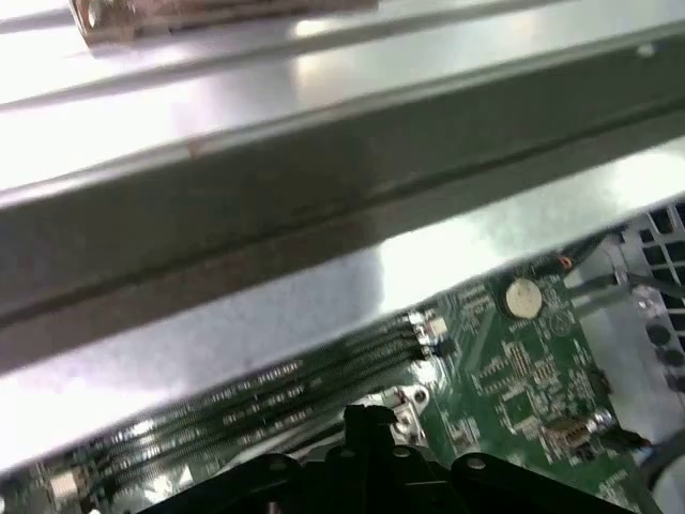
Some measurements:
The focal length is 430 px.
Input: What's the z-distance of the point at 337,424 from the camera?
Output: 18.1 cm.
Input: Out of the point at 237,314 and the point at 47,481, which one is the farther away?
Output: The point at 47,481.
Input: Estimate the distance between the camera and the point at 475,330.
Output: 20.3 cm.
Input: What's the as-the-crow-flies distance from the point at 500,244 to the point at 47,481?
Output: 18.7 cm.
